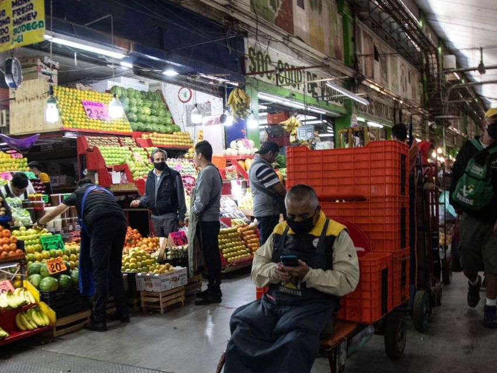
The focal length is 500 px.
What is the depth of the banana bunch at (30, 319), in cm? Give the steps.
Opposite edges: (15, 323), (47, 316)
Physical size ≈ 34.8 cm
Size in the image = √((47 - 15)² + (323 - 316)²) = 33 px
Depth = focal length × physical size / size in the image = 500 × 34.8 / 33 = 527.3 cm
